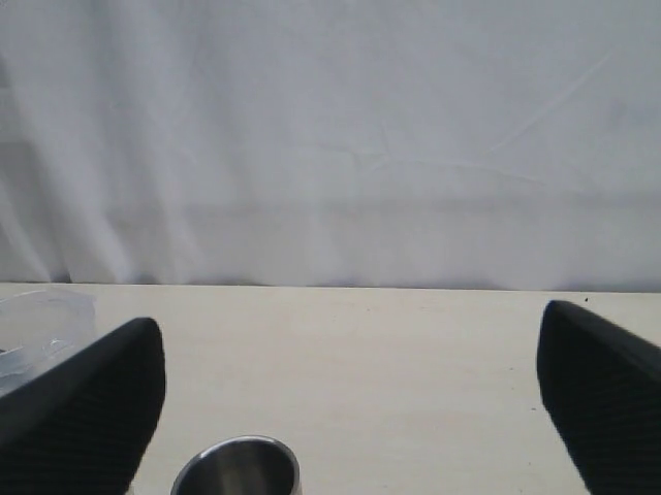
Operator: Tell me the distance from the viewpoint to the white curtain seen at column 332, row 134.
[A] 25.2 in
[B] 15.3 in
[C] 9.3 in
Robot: A
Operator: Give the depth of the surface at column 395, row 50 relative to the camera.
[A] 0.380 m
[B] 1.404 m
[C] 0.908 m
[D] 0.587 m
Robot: D
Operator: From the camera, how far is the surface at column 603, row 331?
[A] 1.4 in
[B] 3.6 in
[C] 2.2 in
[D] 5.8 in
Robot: B
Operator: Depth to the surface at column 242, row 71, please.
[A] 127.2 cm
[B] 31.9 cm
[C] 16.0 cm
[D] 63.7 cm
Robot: D
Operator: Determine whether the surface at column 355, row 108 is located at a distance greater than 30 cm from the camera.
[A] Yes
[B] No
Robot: A
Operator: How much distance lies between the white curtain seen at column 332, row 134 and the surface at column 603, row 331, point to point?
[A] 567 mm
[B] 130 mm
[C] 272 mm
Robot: A
